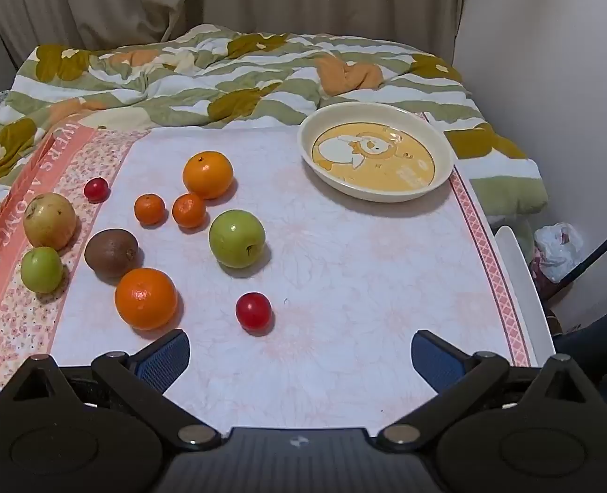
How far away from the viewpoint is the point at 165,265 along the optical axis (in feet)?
1.12

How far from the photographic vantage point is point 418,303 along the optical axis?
320 millimetres

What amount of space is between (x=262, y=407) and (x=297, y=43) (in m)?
1.22

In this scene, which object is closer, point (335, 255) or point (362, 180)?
point (335, 255)

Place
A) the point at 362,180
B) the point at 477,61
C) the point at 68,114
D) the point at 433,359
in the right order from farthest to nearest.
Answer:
the point at 477,61 > the point at 68,114 > the point at 362,180 > the point at 433,359

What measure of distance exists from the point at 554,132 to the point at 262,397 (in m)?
0.97

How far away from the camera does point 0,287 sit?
31.4 cm

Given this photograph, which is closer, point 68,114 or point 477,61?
point 68,114

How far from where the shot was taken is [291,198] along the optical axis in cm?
40.4

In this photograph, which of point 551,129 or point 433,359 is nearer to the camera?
point 433,359

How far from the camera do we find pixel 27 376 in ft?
0.21

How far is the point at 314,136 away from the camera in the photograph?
1.497 ft

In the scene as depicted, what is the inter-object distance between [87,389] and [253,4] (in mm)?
1610

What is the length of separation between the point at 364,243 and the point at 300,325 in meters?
0.12

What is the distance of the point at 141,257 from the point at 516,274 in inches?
15.63

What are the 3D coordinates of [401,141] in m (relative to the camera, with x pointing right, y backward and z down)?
(0.139, -0.470, -0.150)

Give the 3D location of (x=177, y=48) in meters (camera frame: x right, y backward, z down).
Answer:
(-0.475, -1.108, -0.752)

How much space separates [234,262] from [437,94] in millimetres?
886

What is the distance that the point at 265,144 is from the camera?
1.531ft

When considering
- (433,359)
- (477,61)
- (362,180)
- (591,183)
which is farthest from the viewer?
(477,61)

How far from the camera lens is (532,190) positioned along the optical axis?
583mm

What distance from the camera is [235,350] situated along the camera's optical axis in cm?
28.9

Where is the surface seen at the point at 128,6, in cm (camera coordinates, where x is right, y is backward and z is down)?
(-72.4, -106.8, -101.0)
